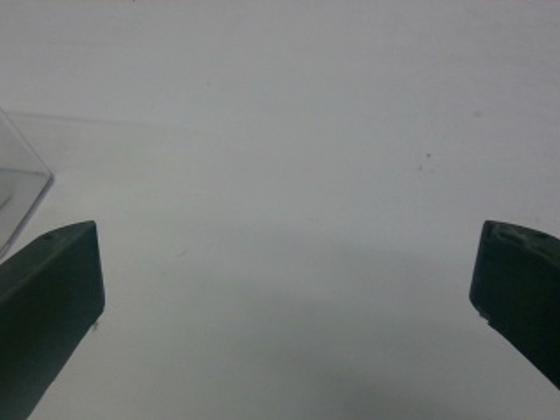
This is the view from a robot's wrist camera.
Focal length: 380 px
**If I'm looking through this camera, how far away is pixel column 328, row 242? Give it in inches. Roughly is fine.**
7 in.

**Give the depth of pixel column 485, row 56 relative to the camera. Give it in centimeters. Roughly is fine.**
24 cm.

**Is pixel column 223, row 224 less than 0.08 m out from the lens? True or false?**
False.

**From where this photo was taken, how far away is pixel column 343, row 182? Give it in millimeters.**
191 mm.

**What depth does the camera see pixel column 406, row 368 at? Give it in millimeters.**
140 mm.

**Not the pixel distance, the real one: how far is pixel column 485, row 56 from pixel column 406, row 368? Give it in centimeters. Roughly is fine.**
20 cm.

